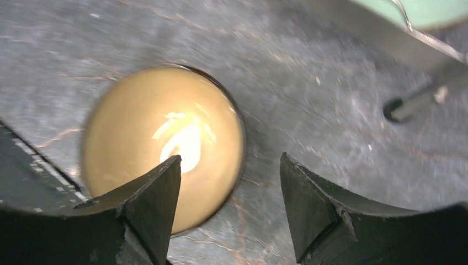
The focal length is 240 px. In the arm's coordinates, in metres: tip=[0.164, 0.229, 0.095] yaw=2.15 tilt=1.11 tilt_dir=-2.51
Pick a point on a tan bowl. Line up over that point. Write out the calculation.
Tan bowl: pixel (164, 115)
Where the gripper would land: (233, 163)
Error right in the image ≈ -0.057 m
Error up in the image ≈ 0.039 m
Image right, in the arm's axes = (cos(yaw), sin(yaw)) = (cos(2.15), sin(2.15)) = (-0.547, 0.837)
Image up, in the arm's axes = (-sin(yaw), cos(yaw)) = (-0.837, -0.547)
Move = error right × image right + error up × image up = -0.057 × (-0.547, 0.837) + 0.039 × (-0.837, -0.547) = (-0.001, -0.069) m
Goal = tip + move = (0.164, 0.229) + (-0.001, -0.069) = (0.163, 0.160) m
Distance to move = √((-0.001)² + (-0.069)²) = 0.069 m
Lined up before moving (within 0.02 m)? 0.069 ≥ 0.02, so no
